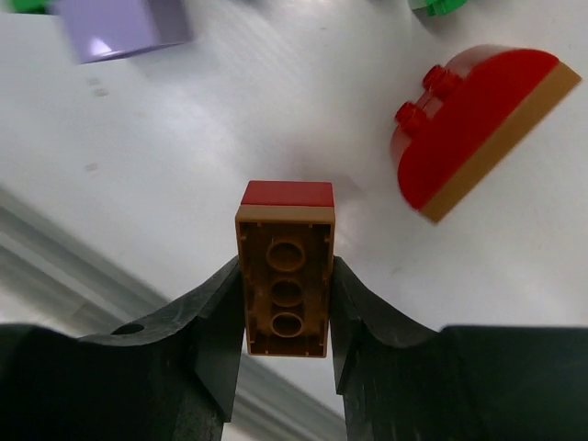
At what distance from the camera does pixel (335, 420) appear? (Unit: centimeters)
Looks like 25.2 centimeters.
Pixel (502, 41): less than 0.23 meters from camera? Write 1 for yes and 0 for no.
1
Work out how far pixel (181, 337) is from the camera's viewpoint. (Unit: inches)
2.7 inches from the camera.
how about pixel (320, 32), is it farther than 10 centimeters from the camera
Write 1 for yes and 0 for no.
1
